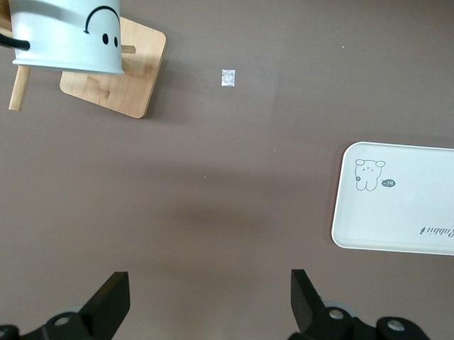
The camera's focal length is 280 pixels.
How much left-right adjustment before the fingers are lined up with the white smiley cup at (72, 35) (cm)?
left by 12.3 cm
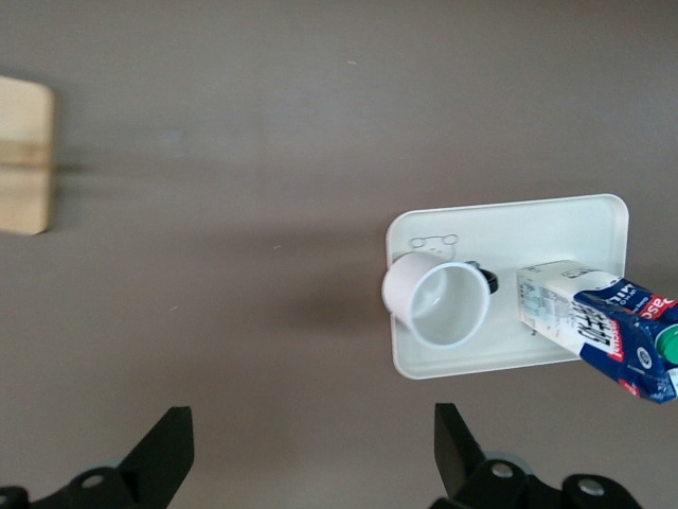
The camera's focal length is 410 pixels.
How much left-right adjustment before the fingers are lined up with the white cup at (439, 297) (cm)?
right by 13.3 cm
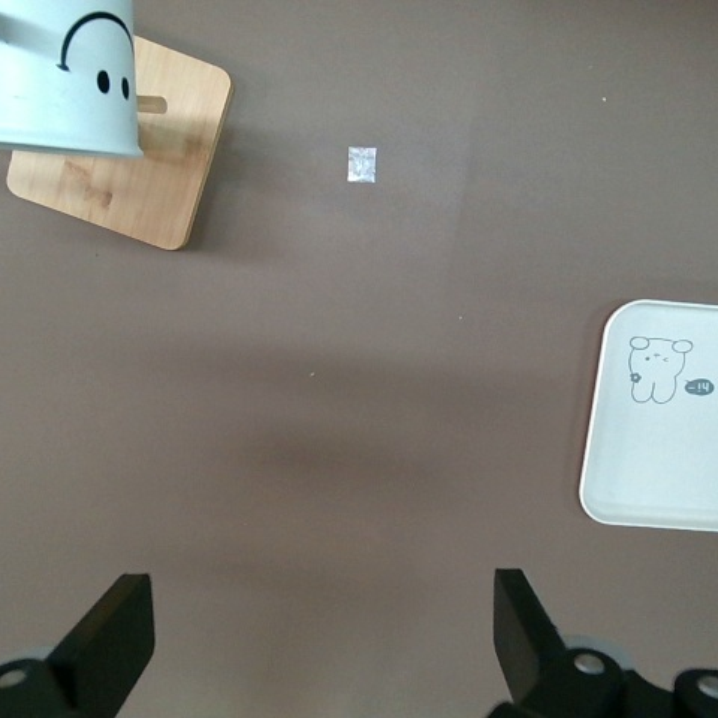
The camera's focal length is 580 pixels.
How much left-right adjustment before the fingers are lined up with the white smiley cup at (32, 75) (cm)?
left by 12.2 cm
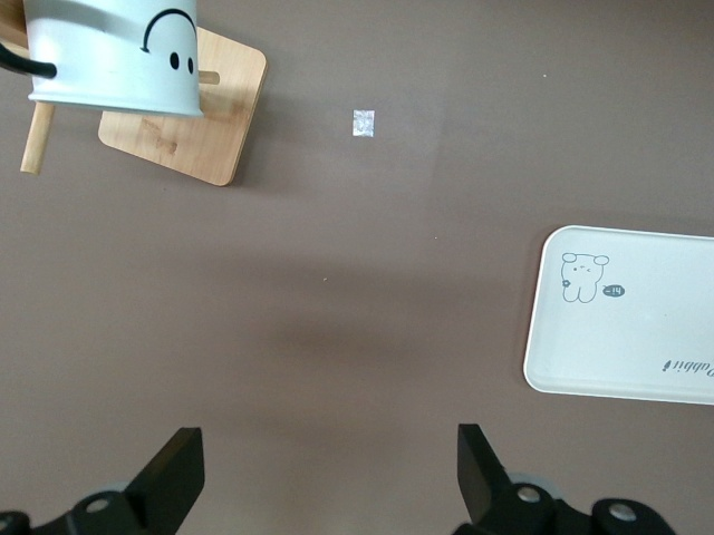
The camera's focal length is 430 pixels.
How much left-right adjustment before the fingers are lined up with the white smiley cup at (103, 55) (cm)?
left by 12.6 cm
